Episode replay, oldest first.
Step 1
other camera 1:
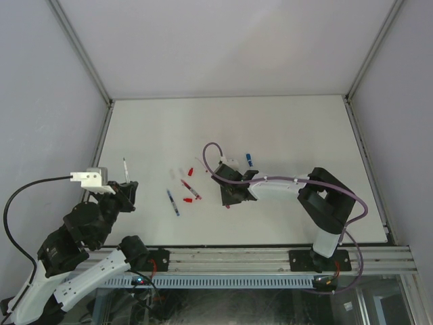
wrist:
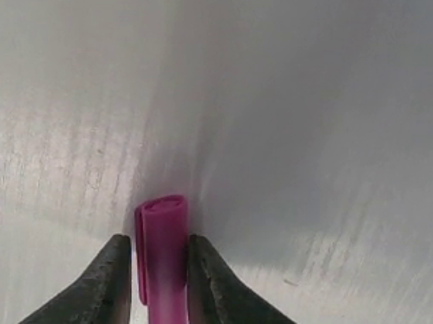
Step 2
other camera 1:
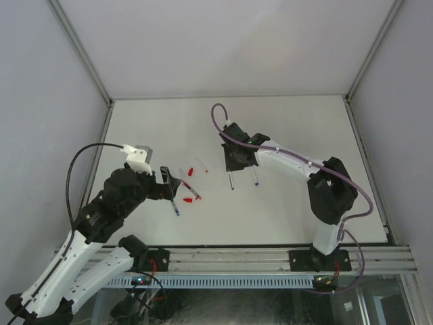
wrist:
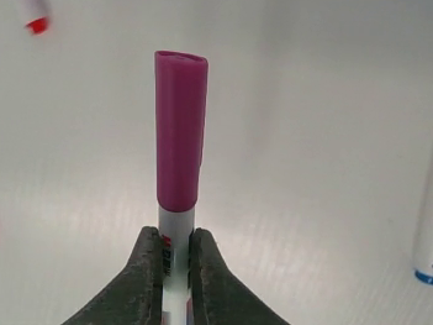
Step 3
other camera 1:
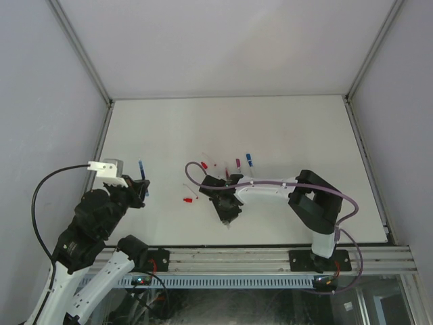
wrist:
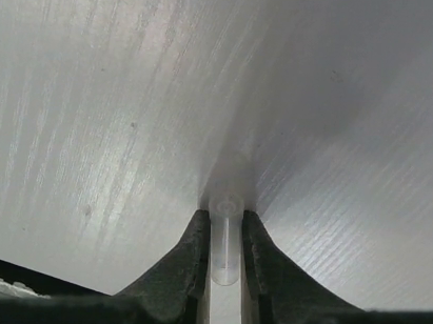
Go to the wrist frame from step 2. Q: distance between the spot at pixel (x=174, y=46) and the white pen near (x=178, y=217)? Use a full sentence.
Measured in 3D, the distance from the spot at pixel (x=174, y=46) to the white pen near (x=178, y=217) is 10.4 cm.
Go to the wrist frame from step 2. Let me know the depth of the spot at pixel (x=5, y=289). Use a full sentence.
The spot at pixel (x=5, y=289) lies at roughly 26.8 cm from the camera.
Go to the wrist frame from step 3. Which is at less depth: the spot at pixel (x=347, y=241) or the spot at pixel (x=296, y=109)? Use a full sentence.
The nearer to the camera, of the spot at pixel (x=347, y=241) and the spot at pixel (x=296, y=109), is the spot at pixel (x=296, y=109).
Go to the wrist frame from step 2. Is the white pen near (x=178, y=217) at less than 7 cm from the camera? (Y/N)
N
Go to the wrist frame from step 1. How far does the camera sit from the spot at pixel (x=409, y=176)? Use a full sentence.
Judging by eye, the spot at pixel (x=409, y=176) is 13.8 cm from the camera.
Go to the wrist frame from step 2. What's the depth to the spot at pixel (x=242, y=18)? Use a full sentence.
The z-distance from the camera to the spot at pixel (x=242, y=18) is 20.3 cm.
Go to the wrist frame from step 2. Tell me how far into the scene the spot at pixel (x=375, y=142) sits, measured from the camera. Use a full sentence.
The spot at pixel (x=375, y=142) appears at a camera distance of 21.3 cm.
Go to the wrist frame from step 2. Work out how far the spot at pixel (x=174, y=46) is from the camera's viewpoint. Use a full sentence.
From where the picture was taken, the spot at pixel (x=174, y=46) is about 21.0 cm away.
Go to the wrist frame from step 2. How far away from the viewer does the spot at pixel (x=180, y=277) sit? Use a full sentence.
The spot at pixel (x=180, y=277) has a depth from the camera of 14.1 cm.
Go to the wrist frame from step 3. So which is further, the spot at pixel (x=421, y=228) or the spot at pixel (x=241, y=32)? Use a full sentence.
Looking at the spot at pixel (x=421, y=228) and the spot at pixel (x=241, y=32), the one further back is the spot at pixel (x=421, y=228).
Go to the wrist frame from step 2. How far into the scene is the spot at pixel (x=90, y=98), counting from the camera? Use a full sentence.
The distance from the camera to the spot at pixel (x=90, y=98) is 22.3 cm.
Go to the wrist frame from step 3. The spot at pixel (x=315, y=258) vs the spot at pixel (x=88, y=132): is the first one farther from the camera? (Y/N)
Y
